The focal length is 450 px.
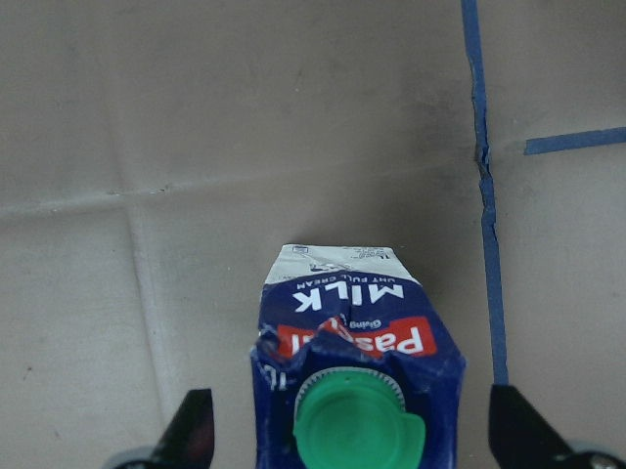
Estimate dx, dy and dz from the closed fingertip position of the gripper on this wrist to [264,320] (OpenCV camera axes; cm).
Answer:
(-3.0, -2.6, 0.6)

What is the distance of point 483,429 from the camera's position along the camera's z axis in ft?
1.07

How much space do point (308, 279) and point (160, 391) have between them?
19.0 cm

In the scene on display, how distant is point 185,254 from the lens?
31.3 cm

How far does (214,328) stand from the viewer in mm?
319

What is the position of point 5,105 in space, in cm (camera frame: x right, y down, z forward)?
(-20.6, -8.6, 30.1)

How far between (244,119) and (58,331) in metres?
0.20

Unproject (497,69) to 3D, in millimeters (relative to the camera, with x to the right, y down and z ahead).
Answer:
(120, -109, 299)

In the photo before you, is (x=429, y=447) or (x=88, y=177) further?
(x=88, y=177)

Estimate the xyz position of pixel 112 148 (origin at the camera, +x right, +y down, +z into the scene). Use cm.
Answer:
(-13.5, -5.8, 30.5)

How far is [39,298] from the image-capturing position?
316mm

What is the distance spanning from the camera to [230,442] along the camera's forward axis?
0.33 m

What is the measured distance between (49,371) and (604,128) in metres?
0.42

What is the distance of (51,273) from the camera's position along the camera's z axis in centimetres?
31.4

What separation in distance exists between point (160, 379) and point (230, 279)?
8.8 centimetres

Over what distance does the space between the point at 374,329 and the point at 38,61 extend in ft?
0.94

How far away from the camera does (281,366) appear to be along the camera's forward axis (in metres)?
0.13

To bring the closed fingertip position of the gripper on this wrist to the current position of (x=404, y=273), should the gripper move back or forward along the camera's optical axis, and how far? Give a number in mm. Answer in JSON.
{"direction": "forward", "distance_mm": 90}

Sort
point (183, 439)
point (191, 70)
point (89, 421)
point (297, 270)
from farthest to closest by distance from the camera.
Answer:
point (89, 421) > point (191, 70) > point (297, 270) > point (183, 439)

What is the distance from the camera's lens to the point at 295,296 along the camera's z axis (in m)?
0.19

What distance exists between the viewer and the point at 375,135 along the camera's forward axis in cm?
30.4

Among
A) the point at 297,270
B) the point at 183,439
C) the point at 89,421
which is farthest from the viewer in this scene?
the point at 89,421

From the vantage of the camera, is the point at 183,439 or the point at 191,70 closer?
the point at 183,439

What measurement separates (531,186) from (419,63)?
0.11 m

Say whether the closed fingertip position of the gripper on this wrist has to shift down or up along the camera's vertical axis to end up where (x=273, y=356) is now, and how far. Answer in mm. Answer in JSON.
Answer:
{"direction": "up", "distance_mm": 21}

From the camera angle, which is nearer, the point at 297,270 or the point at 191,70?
the point at 297,270

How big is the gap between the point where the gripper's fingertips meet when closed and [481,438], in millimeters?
219
